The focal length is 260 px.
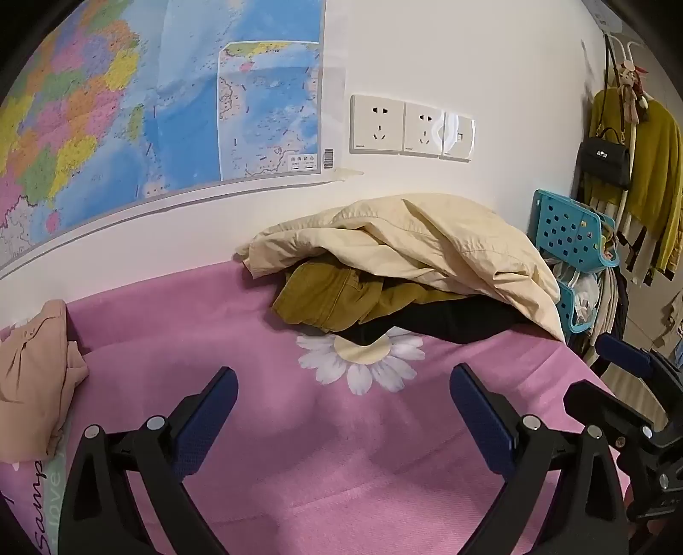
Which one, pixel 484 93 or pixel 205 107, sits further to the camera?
pixel 484 93

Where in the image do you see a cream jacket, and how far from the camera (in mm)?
[427, 243], 281 mm

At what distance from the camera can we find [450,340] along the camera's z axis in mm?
318

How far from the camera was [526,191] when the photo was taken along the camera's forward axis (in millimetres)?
623

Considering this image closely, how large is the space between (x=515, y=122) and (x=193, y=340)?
0.843 meters

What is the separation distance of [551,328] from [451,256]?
20.7 cm

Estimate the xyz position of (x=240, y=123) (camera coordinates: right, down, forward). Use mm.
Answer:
(-139, -234, 288)

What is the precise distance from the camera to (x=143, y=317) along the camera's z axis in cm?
34.3

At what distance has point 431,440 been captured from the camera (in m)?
0.209

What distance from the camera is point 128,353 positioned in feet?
0.942

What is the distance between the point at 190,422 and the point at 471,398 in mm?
98

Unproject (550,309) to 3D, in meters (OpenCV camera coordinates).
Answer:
(0.300, 0.023, 0.289)

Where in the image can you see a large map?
(128,120)

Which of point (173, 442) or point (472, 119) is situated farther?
point (472, 119)

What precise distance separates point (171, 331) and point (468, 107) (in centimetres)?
69.1

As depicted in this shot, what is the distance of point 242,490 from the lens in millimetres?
164

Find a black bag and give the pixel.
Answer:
(606, 158)

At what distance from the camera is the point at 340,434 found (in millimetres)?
218

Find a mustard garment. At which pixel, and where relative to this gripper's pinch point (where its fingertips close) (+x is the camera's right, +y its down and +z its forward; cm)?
[325,299], offset (-1.7, -2.8, 14.8)

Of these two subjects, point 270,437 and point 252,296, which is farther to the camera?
point 252,296

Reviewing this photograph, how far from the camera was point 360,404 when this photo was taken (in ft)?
0.810

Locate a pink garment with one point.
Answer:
[34, 376]

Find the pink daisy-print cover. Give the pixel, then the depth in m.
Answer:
(299, 448), 0.204 m
